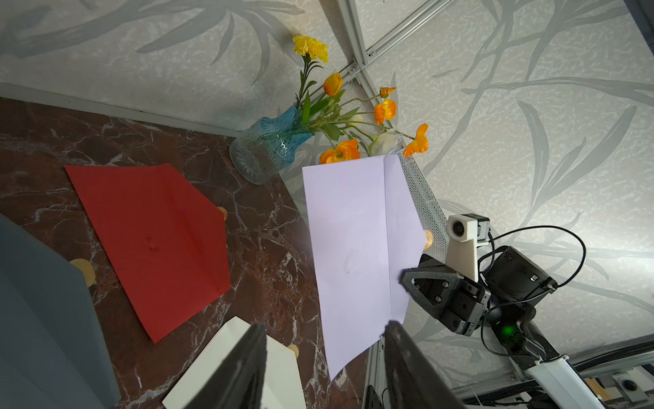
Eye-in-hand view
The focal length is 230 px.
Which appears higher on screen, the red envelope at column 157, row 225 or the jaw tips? In the picture, the red envelope at column 157, row 225 appears higher than the jaw tips.
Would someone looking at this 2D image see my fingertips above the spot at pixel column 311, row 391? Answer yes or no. Yes.
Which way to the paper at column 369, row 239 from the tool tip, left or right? right
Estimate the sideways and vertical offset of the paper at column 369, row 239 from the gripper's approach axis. The in-plane displacement from the gripper axis to the paper at column 369, row 239 amounts to 2.0 in to the right and 2.6 in down.
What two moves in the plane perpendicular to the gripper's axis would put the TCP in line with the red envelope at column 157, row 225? Go 9.5 in to the left and 3.4 in down.
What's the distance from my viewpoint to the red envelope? It's roughly 13.0 in from the lens.
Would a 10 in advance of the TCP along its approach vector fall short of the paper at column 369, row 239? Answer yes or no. No
